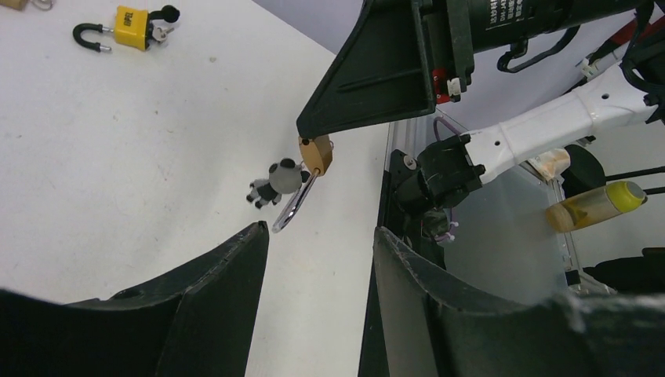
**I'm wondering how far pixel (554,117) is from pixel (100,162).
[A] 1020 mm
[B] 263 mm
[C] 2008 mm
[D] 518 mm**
[D] 518 mm

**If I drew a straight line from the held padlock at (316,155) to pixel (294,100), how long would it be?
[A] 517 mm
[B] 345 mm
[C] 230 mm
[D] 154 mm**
[B] 345 mm

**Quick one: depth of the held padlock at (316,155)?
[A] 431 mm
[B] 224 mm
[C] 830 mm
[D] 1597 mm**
[B] 224 mm

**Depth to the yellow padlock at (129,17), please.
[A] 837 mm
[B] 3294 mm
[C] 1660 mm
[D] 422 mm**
[D] 422 mm

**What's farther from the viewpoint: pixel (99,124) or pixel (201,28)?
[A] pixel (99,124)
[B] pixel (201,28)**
[B] pixel (201,28)

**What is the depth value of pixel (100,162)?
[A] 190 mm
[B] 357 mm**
[B] 357 mm

